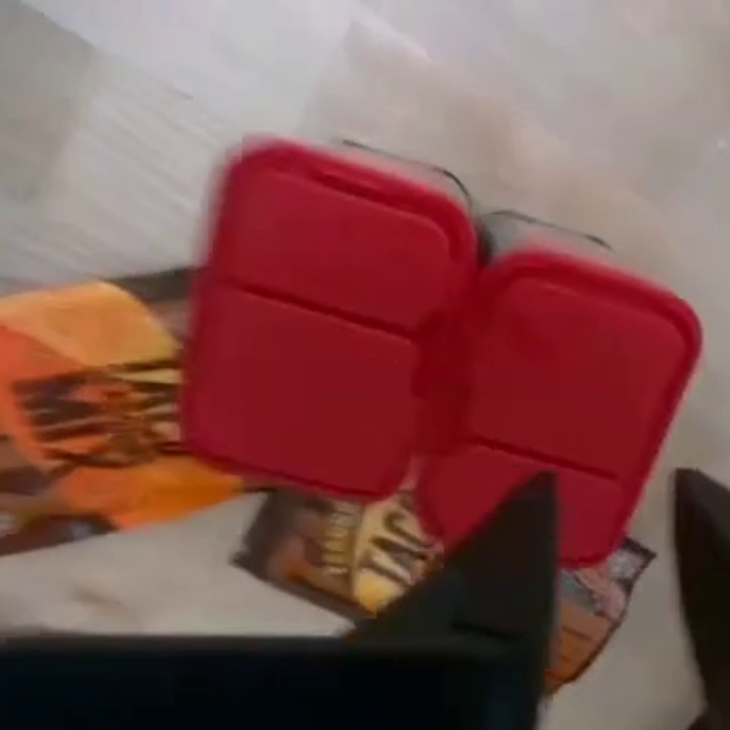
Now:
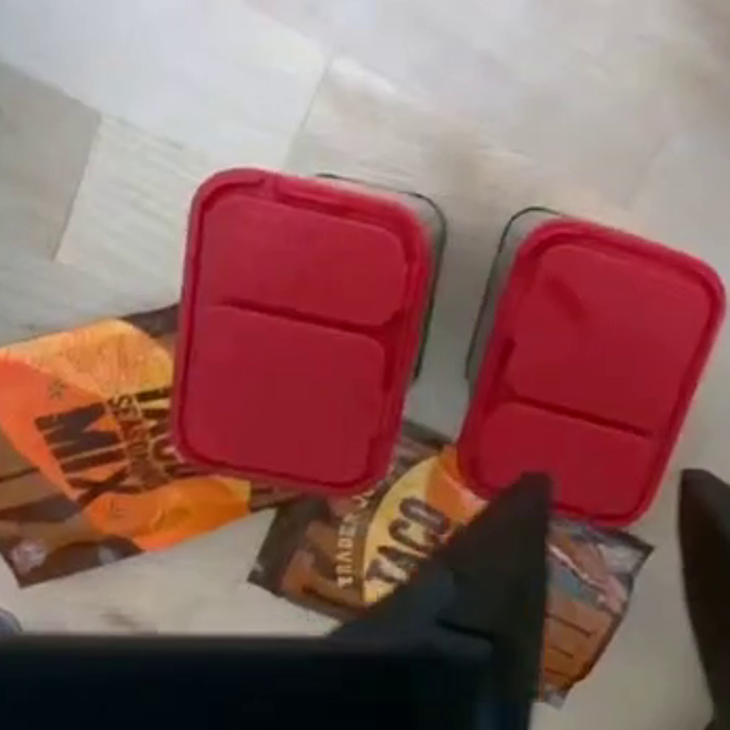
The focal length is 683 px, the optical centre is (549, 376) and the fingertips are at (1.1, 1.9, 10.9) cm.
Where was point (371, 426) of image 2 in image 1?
[400, 433]
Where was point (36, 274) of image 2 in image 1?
[12, 222]
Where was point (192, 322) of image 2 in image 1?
[208, 306]
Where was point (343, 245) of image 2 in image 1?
[386, 236]
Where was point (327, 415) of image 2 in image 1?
[350, 419]
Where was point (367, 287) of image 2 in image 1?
[407, 283]
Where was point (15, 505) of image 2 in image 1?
out of view
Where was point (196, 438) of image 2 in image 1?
[204, 431]
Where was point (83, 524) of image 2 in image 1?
[55, 497]
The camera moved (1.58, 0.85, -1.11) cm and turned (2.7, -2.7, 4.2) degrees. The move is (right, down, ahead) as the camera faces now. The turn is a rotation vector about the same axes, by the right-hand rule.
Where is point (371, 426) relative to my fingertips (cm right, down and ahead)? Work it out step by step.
In image 1: (400, 433)
Lens distortion: small
Without the rotation = (400, 433) rotated by (-2.7, 2.7, -4.2) degrees = (438, 474)
Disparity in x = 438 - 371 = 67 px
Pixels from centre = 438 - 549 = -111 px
Depth = (focal length * move right - pixels from centre * move ahead) / disparity = (683 * 1.58 - (-111) * (-1.11)) / 67 = (1079.14 - 123.21) / 67 = 955.93 / 67 = 14.3 cm
Right of the camera = (x - centre x) * depth / focal length = (371 - 549) * 14.3 / 683 = -3.7 cm
Down from the camera = (y - centre y) * depth / focal length = (426 - 376) * 14.3 / 683 = 1.0 cm
Offset = (right, down, depth) - fingertips = (-3.7, 1.0, 14.3) - (1.1, 1.9, 10.9) = (-4.8, -0.9, 3.4) cm
Between the fingers? no
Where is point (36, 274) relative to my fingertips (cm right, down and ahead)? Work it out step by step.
In image 1: (12, 222)
Lens distortion: small
Without the rotation = (12, 222) rotated by (-2.7, 2.7, -4.2) degrees = (58, 297)
Disparity in y = 297 - 274 = 23 px
Pixels from centre = 297 - 376 = -79 px
Depth = (focal length * move down - pixels from centre * move ahead) / disparity = (683 * 0.85 - (-79) * (-1.11)) / 23 = (580.55 - 87.69) / 23 = 492.86 / 23 = 21.4 cm
Right of the camera ~ -16.3 cm
Down from the camera ~ -3.3 cm
Offset = (right, down, depth) - fingertips = (-16.3, -3.3, 21.4) - (1.1, 1.9, 10.9) = (-17.4, -5.2, 10.5) cm
Between the fingers? no
